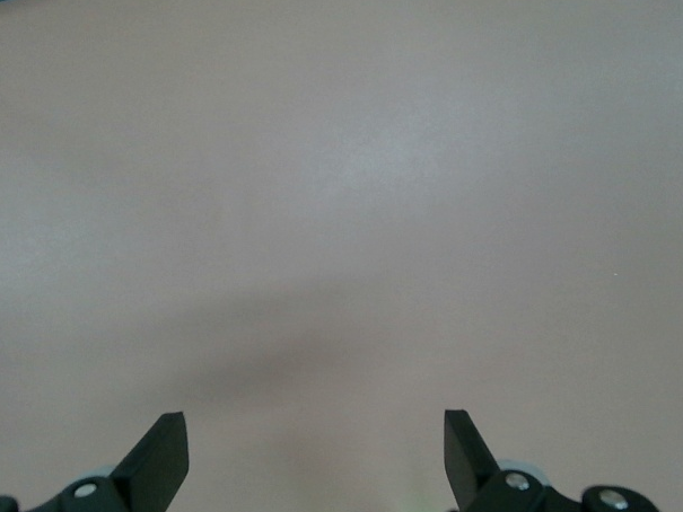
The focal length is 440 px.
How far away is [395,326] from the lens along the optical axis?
2.222 feet

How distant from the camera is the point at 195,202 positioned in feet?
2.155

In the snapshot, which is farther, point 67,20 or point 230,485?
point 230,485

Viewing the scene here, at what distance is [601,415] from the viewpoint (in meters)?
0.693

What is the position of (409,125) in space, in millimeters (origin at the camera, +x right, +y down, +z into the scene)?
(100, -192, 645)

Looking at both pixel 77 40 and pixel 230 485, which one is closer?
pixel 77 40

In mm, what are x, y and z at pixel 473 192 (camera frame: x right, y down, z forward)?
(198, -96, 655)

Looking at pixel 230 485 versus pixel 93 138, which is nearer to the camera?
pixel 93 138

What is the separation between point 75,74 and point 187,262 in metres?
0.316

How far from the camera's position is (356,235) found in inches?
26.08

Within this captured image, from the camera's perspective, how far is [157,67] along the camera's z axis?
0.635 meters

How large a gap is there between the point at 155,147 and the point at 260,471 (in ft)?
1.755

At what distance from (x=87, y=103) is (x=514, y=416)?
81.2 centimetres

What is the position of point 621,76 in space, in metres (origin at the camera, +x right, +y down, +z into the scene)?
(0.412, -0.265, 0.637)

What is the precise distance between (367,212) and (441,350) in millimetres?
245

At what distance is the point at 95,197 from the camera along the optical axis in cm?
65.6

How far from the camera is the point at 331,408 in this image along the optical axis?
691 millimetres

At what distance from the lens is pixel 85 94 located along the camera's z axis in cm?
64.0

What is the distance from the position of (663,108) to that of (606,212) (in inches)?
6.72

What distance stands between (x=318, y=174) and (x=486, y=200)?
254mm

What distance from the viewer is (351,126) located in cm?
64.5
